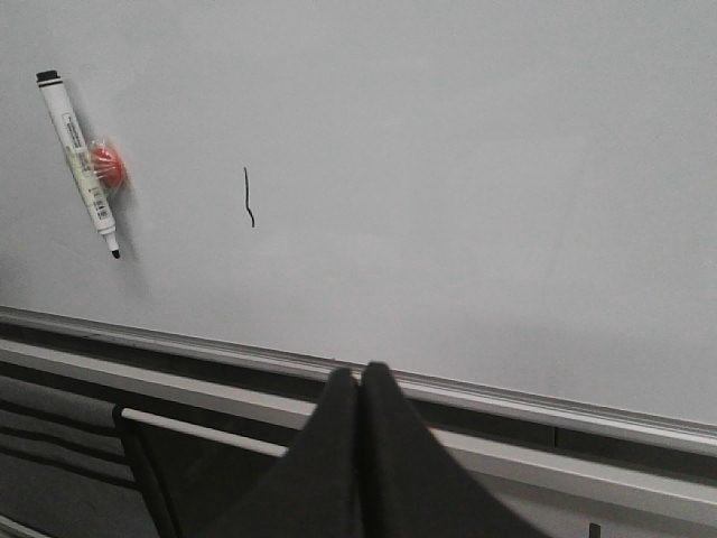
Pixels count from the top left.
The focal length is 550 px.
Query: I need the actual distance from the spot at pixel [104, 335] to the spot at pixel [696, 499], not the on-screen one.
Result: Approximately 47.7 cm.
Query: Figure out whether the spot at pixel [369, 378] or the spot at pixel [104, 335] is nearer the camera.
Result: The spot at pixel [369, 378].
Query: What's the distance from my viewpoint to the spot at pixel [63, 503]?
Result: Approximately 72.5 cm.
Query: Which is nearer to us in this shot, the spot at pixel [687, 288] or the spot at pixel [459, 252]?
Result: The spot at pixel [687, 288].
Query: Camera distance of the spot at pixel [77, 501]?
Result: Approximately 70.1 cm.
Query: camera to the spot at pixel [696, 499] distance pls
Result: Approximately 33.1 cm.
